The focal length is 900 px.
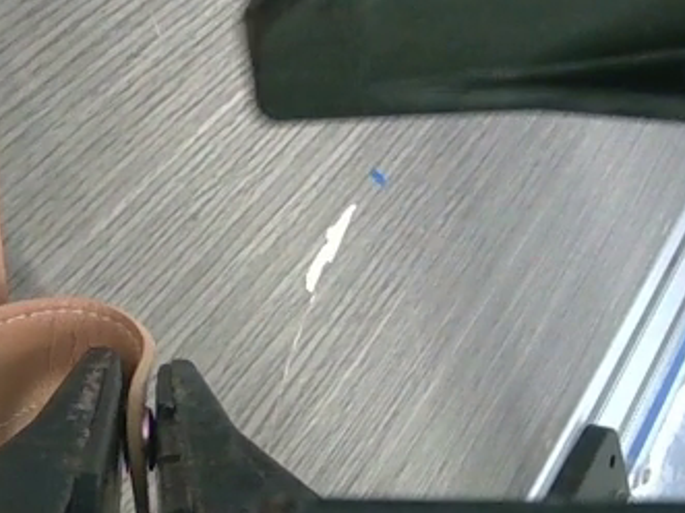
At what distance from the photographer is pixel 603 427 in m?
0.40

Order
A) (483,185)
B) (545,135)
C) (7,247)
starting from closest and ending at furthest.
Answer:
(7,247) < (483,185) < (545,135)

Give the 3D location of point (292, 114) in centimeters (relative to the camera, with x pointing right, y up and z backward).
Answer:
(-0.6, 1.5, -9.5)

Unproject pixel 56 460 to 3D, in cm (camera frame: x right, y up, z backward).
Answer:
(-3.0, -2.2, -9.0)

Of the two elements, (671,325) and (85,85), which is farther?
(671,325)

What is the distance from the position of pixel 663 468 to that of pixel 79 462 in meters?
0.43

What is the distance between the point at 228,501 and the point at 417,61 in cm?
4.6

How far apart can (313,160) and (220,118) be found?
3.6cm

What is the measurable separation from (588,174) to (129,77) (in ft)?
0.78

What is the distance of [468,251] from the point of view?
300mm

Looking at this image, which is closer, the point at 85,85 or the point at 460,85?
the point at 460,85

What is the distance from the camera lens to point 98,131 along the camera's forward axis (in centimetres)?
17.1

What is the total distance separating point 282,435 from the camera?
0.751 feet

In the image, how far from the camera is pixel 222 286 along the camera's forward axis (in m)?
0.20

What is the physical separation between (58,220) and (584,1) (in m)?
0.11

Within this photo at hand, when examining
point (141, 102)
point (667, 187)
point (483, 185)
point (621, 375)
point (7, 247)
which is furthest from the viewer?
point (667, 187)

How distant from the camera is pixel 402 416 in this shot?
0.907 feet

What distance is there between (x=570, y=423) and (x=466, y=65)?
0.31 metres

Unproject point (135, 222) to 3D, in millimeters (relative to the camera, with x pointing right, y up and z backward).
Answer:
(-43, 7, -181)

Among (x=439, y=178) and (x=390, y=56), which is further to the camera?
(x=439, y=178)

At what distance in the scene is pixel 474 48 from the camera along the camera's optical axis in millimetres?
91

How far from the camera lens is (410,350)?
27.7 cm

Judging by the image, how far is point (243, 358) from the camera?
0.21 meters
